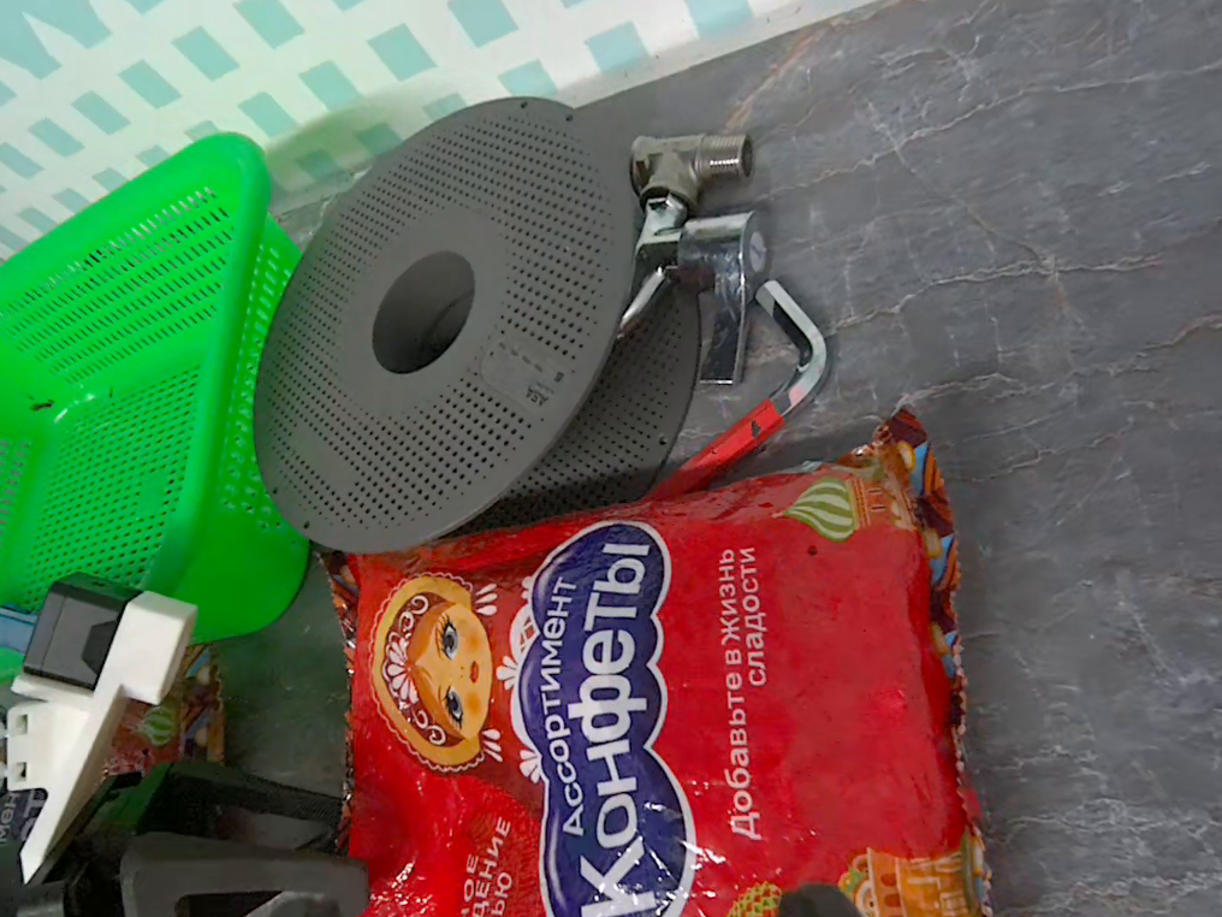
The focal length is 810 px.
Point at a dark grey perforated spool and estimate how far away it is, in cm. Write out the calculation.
Position in the image: (466, 388)
Opposite edges: (319, 542), (570, 111)
Apparent size = sqrt((570 - 319)^2 + (542 - 111)^2) = 499 px
Physical size: about 19.6 cm
Distance from the camera = focal length * physical size / apparent size = 810 * 19.6 / 499 = 31.8 cm
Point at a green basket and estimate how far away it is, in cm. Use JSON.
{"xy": [64, 433], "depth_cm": 62.2}
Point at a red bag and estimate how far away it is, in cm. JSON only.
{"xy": [658, 698], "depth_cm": 24.1}
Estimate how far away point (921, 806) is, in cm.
21.3
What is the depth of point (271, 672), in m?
0.410
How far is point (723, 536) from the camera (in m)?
0.256
